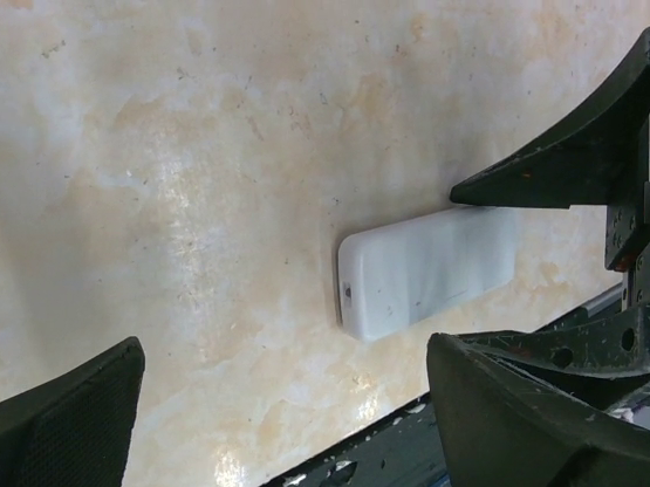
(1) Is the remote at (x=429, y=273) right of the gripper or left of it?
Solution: right
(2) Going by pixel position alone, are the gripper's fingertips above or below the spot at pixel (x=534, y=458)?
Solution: above
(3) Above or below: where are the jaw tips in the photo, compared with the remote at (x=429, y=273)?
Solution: below
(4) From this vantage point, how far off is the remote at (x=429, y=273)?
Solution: around 26.6 cm
